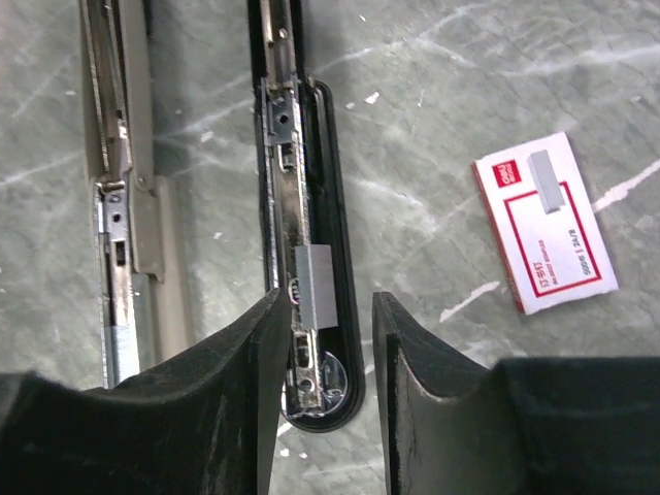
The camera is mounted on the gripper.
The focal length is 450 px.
distance from camera to the surface at (253, 290), in centimeters?

roughly 21.3 centimetres

Camera-to-surface at (212, 235) range, in centimeters?

roughly 21.8 centimetres

Find the depth of the surface at (624, 92). In centimeters, please.

roughly 18.8 centimetres

So how far away from us is the surface at (79, 249) in this picture, in centimeters?

roughly 23.0 centimetres

